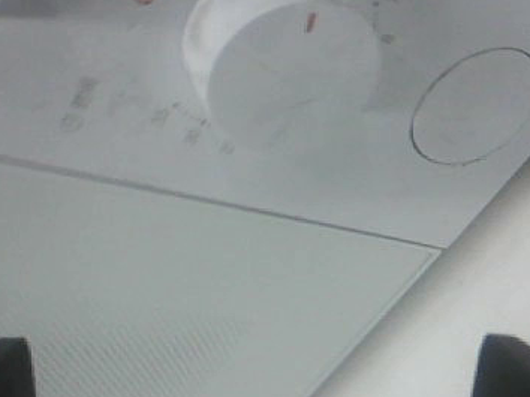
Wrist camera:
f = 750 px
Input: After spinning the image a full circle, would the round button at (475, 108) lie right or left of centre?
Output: Right.
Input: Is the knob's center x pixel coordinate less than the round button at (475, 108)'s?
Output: Yes.
